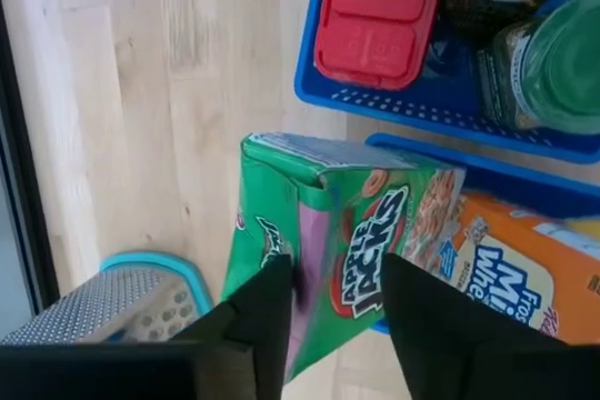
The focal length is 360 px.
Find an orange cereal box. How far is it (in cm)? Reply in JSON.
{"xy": [558, 279], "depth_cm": 12.8}
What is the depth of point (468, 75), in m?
0.212
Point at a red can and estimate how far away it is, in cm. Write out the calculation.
Pixel: (372, 31)
Edge pixels: (316, 45), (427, 45)
Size in the image = 427 - 316 = 111 px
Real size ≈ 4.8 cm
Depth = focal length * real size / size in the image = 360 * 4.8 / 111 = 15.6 cm
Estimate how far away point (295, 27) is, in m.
0.237
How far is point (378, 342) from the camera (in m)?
0.283
